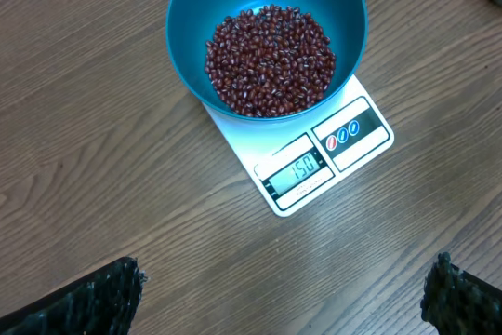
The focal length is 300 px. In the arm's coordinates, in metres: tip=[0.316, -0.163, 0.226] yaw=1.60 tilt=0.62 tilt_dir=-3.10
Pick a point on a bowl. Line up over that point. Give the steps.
Bowl: pixel (190, 65)
Going straight down, the gripper lands at: (289, 235)
Gap right in the image ≈ -0.092 m
Gap up in the image ≈ 0.153 m
Image right, in the arm's axes = (cos(yaw), sin(yaw)) = (cos(1.60), sin(1.60)) = (-0.029, 1.000)
Image up, in the arm's axes = (-sin(yaw), cos(yaw)) = (-1.000, -0.029)
Move = gap right × image right + gap up × image up = -0.092 × (-0.029, 1.000) + 0.153 × (-1.000, -0.029) = (-0.150, -0.096) m
Target = tip + move = (0.316, -0.163) + (-0.150, -0.096) = (0.166, -0.259) m
Length of the move = √((-0.150)² + (-0.096)²) = 0.178 m
Lined up already (within 0.02 m)? 0.178 ≥ 0.02, so no
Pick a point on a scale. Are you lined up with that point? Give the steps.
Scale: pixel (357, 131)
Going straight down, the gripper lands at: (289, 235)
Gap right in the image ≈ 0.070 m
Gap up in the image ≈ 0.109 m
Image right, in the arm's axes = (cos(yaw), sin(yaw)) = (cos(1.60), sin(1.60)) = (-0.029, 1.000)
Image up, in the arm's axes = (-sin(yaw), cos(yaw)) = (-1.000, -0.029)
Move = gap right × image right + gap up × image up = 0.070 × (-0.029, 1.000) + 0.109 × (-1.000, -0.029) = (-0.111, 0.067) m
Target = tip + move = (0.316, -0.163) + (-0.111, 0.067) = (0.205, -0.096) m
Length of the move = √((-0.111)² + 0.067²) = 0.130 m
Lined up (within 0.02 m)? 0.130 ≥ 0.02, so no
